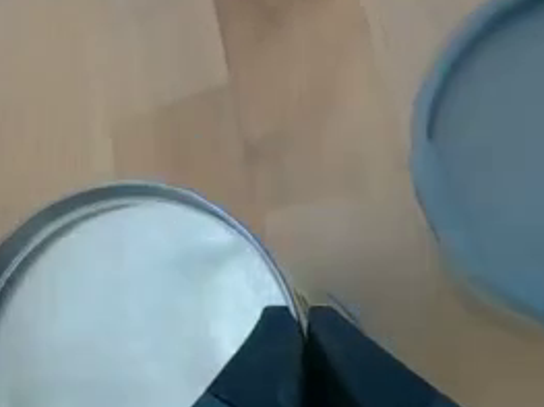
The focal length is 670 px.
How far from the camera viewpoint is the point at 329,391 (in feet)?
0.273

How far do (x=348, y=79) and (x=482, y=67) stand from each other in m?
0.093

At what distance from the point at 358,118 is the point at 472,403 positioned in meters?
0.090

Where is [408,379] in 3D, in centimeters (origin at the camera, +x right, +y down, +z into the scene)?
(1.6, 2.1, 7.9)

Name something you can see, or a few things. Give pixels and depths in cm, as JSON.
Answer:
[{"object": "whitish-topped can", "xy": [114, 323], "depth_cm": 12.8}]

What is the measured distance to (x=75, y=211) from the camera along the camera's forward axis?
13.0 centimetres

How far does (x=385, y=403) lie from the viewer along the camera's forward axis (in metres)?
0.072

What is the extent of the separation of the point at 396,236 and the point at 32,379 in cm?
11.4

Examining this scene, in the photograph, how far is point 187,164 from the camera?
8.87 inches

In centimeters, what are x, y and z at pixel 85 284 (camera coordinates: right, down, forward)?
(-3.7, 1.6, 13.0)

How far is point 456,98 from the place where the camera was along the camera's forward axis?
0.409 ft

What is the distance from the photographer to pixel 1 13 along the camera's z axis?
263 millimetres

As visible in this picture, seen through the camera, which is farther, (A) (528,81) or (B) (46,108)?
(B) (46,108)

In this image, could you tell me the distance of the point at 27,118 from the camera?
0.815 ft

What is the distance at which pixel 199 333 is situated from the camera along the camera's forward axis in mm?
124

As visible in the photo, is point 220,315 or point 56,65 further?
point 56,65

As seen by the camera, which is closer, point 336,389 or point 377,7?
point 336,389

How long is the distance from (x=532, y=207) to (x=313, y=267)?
0.095 metres
